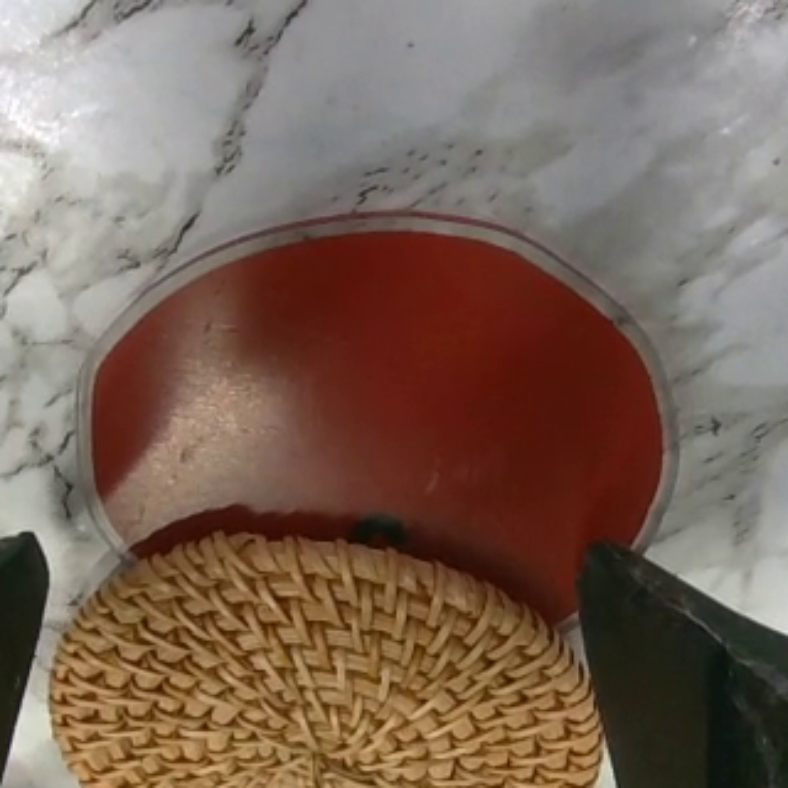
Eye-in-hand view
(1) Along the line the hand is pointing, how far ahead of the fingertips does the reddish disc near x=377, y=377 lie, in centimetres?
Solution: 1.5 centimetres
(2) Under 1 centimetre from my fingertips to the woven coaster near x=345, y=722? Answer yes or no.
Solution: No
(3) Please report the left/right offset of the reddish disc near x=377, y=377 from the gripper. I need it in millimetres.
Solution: Right 11 millimetres
